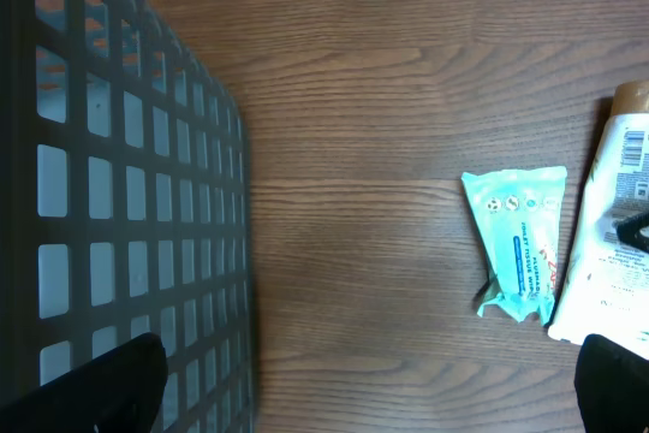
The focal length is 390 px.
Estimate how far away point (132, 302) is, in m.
0.183
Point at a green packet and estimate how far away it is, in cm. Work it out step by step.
Pixel: (513, 196)
Edges: (514, 170), (524, 318)
Size in pixels = √((524 − 514)² + (318 − 170)²) = 148 px
True size ≈ 12.4 cm
Distance from the camera = focal length × true size / size in pixels = 390 × 12.4 / 148 = 32.7 cm
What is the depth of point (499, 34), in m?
0.348
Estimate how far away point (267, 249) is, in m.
0.376
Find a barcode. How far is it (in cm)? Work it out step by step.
Pixel: (633, 136)
Edges: (630, 165), (634, 131)
Size in pixels = √((634 − 630)² + (165 − 131)²) = 34 px
True size ≈ 2.5 cm
Distance from the camera = focal length × true size / size in pixels = 390 × 2.5 / 34 = 28.7 cm
